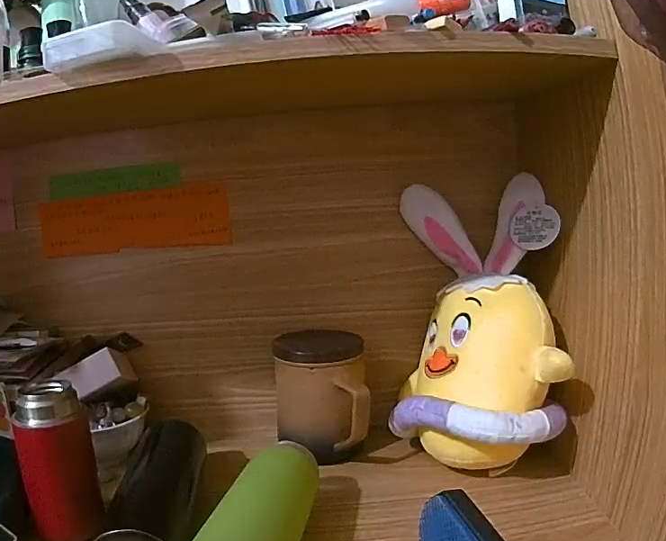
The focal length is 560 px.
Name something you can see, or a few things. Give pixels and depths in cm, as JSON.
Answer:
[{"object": "black tumbler", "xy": [150, 509], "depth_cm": 33.9}, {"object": "red flask", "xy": [58, 464], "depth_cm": 35.6}, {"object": "lidded tan mug", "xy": [321, 396], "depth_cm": 50.8}]

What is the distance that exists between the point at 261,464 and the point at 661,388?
31.1 cm

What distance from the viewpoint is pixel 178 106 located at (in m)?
0.469

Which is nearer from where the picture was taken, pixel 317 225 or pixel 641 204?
pixel 641 204

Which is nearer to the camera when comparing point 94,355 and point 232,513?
point 232,513

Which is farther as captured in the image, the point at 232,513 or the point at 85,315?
the point at 85,315

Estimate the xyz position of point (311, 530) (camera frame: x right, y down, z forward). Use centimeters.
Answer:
(-0.9, 20.4, 41.1)

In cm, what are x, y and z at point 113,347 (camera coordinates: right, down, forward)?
(-22.5, 7.9, 54.2)

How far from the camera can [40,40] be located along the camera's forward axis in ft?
1.387

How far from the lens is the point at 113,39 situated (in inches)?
12.33

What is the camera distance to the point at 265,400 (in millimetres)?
603

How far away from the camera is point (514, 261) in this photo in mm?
524

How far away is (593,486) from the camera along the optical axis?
43.3 centimetres

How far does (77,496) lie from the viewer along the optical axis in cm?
36.6

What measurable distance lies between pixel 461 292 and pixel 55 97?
0.379m

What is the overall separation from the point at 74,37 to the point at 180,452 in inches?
13.35

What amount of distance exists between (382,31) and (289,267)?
0.974ft

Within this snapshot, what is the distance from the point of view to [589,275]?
18.17 inches
